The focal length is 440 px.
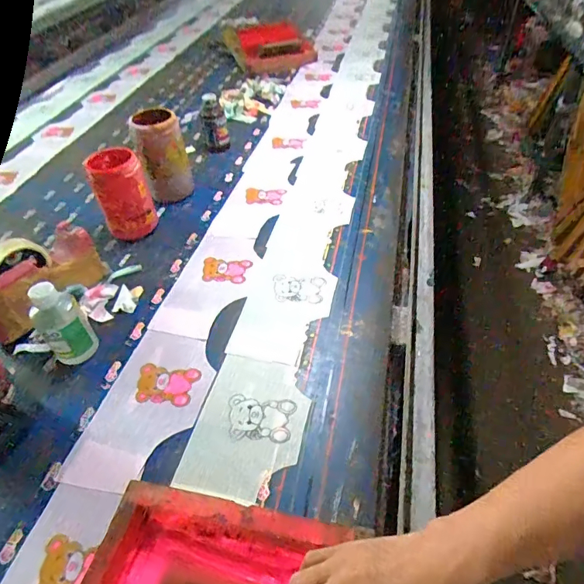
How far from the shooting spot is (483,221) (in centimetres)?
238.5

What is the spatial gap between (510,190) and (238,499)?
2408 mm

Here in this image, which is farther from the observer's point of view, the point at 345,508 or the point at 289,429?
the point at 289,429

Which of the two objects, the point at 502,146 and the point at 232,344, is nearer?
the point at 232,344

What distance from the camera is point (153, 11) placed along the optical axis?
6.919 feet

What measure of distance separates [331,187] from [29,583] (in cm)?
78.0

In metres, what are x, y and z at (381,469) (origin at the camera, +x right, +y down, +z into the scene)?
(0.106, 0.210, 0.525)

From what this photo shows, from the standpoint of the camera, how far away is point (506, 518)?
1.229 feet

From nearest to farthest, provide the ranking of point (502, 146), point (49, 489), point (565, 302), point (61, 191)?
point (49, 489)
point (61, 191)
point (565, 302)
point (502, 146)

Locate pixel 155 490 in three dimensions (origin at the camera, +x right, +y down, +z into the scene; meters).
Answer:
(-0.145, 0.211, 0.472)

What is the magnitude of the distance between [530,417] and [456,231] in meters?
1.14

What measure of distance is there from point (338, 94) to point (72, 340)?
0.98 m

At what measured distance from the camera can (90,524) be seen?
489 mm

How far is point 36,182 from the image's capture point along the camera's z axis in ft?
3.12

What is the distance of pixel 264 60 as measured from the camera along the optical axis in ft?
4.64

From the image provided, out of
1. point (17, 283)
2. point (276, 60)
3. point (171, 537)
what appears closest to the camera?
point (171, 537)

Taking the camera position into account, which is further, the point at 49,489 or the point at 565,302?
the point at 565,302

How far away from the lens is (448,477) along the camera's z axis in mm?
1554

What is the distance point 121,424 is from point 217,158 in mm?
642

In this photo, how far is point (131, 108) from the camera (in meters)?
1.29

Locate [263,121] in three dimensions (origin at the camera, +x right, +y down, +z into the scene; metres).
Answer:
(-0.072, -0.433, 1.127)

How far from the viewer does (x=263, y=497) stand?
0.50 meters

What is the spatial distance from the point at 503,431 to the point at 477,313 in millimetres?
562
